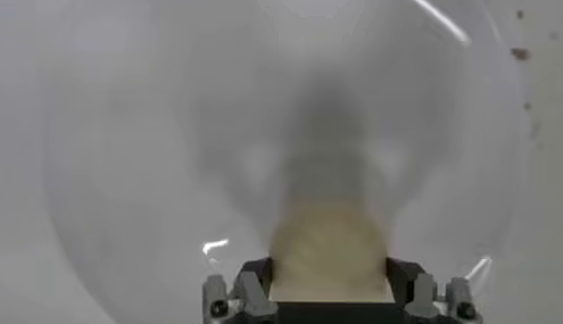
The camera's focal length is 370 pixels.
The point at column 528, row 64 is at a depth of 10.4 inches.
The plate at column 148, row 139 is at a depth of 10.0 inches.
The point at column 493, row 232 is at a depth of 10.1 inches.
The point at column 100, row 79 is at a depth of 9.7 inches.
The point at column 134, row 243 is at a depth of 9.9 inches.
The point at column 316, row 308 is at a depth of 6.2 inches.
